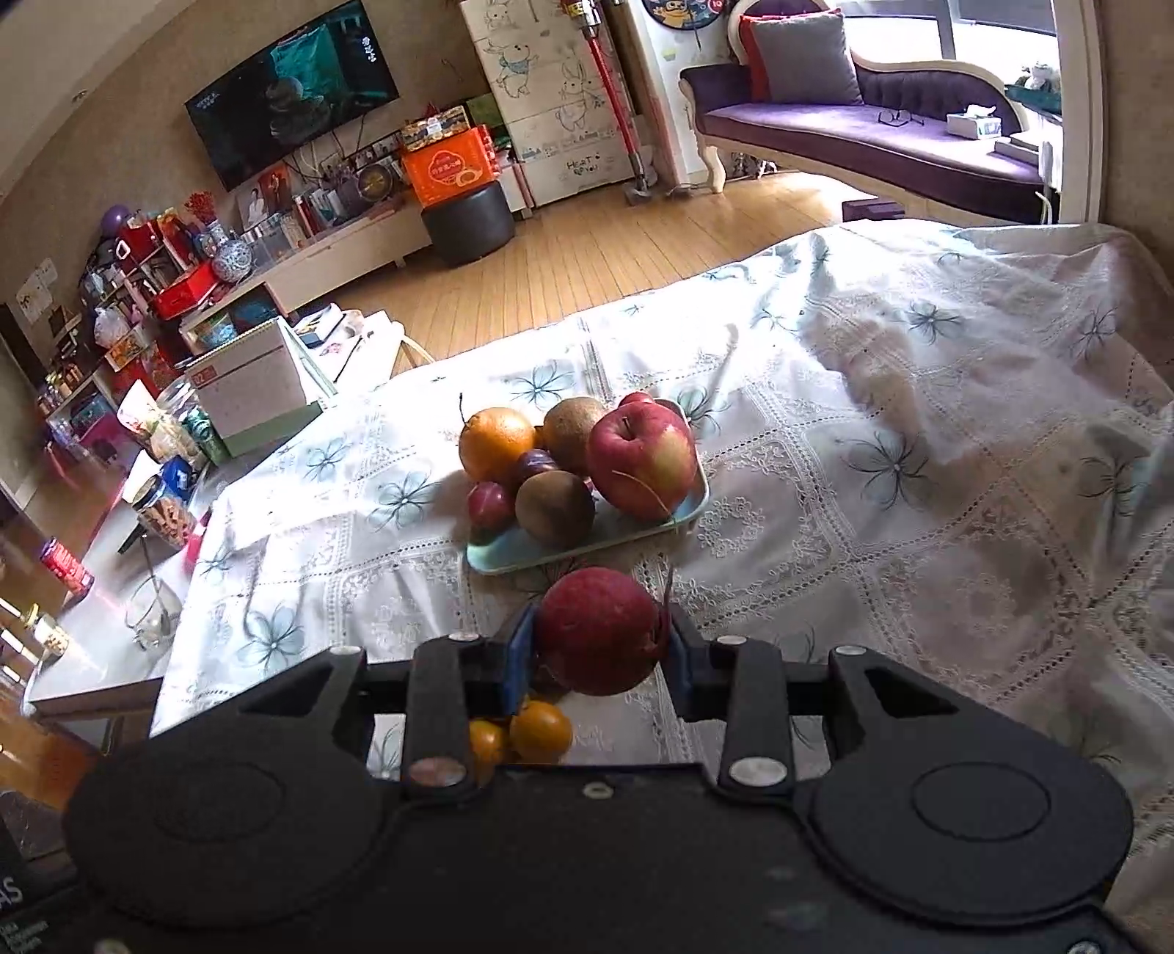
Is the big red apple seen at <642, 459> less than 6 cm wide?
no
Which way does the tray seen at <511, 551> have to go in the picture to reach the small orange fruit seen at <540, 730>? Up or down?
down
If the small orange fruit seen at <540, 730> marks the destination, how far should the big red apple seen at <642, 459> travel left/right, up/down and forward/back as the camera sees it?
left: 6.2 cm, then down: 16.0 cm, then back: 4.9 cm
